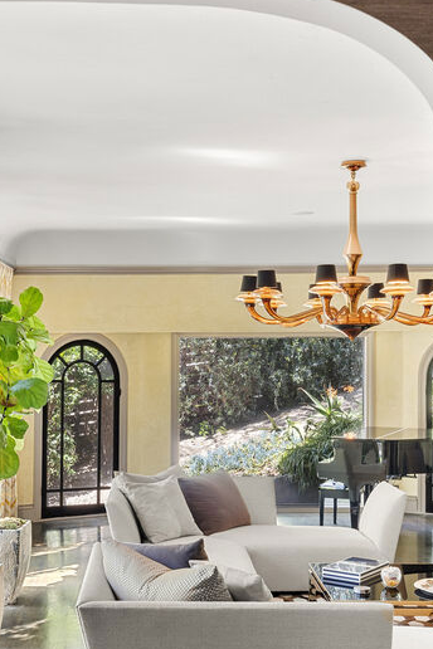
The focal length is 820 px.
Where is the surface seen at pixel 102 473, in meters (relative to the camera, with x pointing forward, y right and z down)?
(8.47, -1.19, 1.56)

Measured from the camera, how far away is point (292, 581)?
5290 millimetres

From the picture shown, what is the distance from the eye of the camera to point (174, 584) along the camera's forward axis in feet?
10.2

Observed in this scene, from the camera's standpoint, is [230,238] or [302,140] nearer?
[302,140]

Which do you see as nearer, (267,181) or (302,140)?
(302,140)

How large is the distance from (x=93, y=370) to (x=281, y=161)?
4.08 m

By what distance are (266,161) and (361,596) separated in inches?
103

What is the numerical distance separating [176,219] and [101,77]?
3473 mm

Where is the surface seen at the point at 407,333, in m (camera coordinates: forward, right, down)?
(8.64, 2.01, 0.10)

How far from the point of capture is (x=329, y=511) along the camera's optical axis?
332 inches

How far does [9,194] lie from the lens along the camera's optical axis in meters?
5.96

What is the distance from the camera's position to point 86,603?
3016 millimetres

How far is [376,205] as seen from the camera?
254 inches

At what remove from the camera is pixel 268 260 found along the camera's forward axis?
25.7ft

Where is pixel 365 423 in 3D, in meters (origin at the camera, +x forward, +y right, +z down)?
(8.57, 1.57, 1.04)

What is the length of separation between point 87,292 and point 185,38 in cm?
489

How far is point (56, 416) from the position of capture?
328 inches

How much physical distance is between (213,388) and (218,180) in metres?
3.35

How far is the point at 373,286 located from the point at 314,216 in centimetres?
130

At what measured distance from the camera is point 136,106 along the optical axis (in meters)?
4.01

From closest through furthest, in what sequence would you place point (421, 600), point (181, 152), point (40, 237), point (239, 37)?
point (239, 37) → point (421, 600) → point (181, 152) → point (40, 237)

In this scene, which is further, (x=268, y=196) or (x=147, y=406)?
(x=147, y=406)

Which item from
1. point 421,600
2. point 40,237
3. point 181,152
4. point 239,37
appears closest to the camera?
point 239,37
